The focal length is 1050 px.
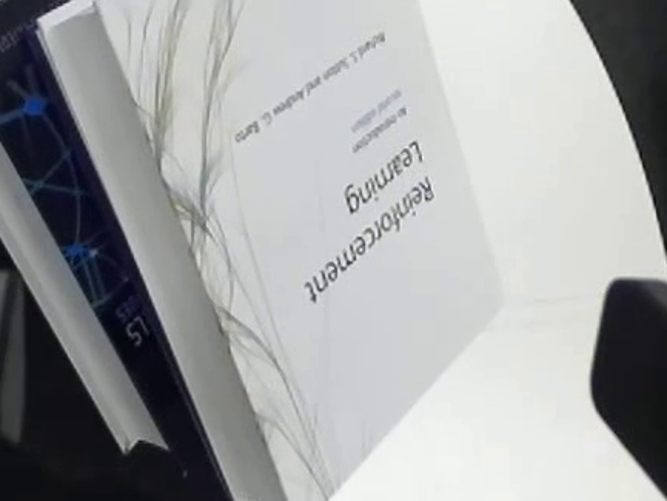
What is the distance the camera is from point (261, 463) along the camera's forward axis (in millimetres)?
440

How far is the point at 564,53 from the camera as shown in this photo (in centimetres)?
88.3

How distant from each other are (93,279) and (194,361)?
6.0 centimetres

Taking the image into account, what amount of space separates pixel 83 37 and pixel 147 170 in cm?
5.4

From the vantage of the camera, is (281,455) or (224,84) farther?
(281,455)

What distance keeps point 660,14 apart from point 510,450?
2.20 meters

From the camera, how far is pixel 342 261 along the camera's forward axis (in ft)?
1.53

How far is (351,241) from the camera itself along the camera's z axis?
0.47m

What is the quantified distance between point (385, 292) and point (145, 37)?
176mm

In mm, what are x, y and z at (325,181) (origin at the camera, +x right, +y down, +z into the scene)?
(-4, -29, 456)

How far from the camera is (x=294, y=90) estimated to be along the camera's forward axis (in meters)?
0.44

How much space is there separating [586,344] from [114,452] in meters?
0.51

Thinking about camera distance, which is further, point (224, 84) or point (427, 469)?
point (427, 469)

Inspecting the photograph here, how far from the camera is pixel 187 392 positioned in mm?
489

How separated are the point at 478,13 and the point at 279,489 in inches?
17.76

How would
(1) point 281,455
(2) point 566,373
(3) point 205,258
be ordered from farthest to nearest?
1. (2) point 566,373
2. (1) point 281,455
3. (3) point 205,258

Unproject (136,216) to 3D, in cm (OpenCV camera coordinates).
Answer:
(-7.6, -1.3, 40.4)

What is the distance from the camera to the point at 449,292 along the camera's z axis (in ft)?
1.73

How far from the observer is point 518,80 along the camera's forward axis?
0.83 meters

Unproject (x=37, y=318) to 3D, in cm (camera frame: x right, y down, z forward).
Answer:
(-13.8, 3.3, 48.4)

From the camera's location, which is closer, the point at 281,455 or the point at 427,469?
the point at 281,455

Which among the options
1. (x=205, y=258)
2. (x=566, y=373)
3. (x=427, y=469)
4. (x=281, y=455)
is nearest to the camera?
(x=205, y=258)

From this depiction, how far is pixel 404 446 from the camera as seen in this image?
29.16 inches
